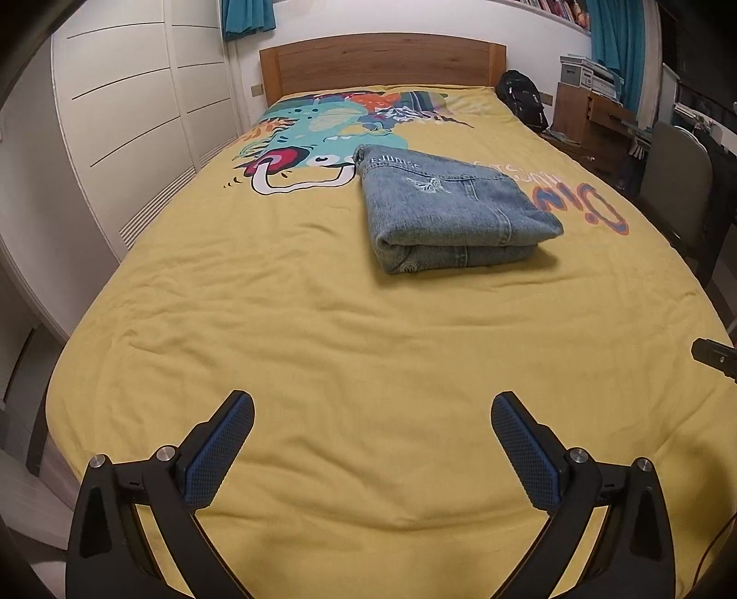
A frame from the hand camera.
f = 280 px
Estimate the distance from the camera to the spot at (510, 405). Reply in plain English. Its depth is about 9 centimeters.
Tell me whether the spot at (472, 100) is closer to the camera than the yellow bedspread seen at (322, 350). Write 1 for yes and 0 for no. 0
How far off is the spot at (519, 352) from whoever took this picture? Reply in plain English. Looks like 26 centimeters.
